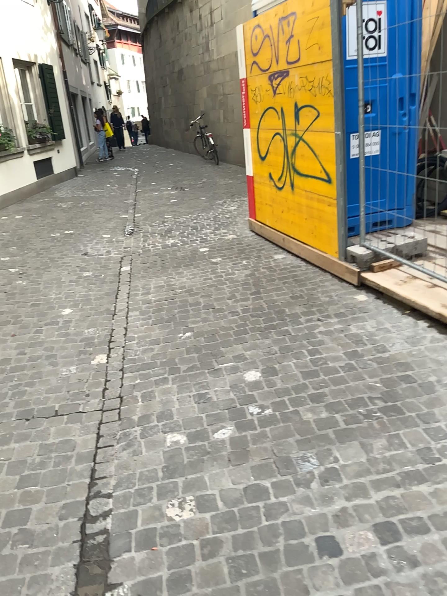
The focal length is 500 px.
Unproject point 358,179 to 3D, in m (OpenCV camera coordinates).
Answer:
(1.28, -1.05, 4.64)

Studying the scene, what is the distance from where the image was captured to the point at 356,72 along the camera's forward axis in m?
4.24

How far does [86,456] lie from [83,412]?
38 centimetres

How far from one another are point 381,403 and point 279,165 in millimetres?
2949

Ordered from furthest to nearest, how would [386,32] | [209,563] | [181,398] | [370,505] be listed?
[386,32] → [181,398] → [370,505] → [209,563]

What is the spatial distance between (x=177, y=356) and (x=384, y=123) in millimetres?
2956

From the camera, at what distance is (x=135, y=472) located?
2.17 metres

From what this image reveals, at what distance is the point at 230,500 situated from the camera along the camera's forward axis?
196 cm

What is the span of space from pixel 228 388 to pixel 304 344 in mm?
628

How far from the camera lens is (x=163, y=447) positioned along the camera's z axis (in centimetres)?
232

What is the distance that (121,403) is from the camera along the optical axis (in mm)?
2705

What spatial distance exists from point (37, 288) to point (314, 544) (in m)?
3.51

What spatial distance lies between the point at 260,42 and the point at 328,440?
13.0 ft

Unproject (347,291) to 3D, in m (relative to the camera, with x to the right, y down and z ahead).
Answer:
(0.96, 0.00, 3.81)

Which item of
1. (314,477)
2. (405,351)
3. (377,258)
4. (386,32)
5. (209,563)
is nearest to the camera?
(209,563)

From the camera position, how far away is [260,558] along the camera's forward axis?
5.55ft

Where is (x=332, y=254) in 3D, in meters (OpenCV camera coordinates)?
(0.92, -0.31, 4.13)

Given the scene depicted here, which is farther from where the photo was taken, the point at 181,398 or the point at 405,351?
the point at 405,351

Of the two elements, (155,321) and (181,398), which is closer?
(181,398)

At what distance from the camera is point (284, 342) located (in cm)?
314

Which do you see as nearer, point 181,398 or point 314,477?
point 314,477

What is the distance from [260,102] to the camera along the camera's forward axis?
16.3 ft

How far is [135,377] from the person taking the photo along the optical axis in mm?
2945
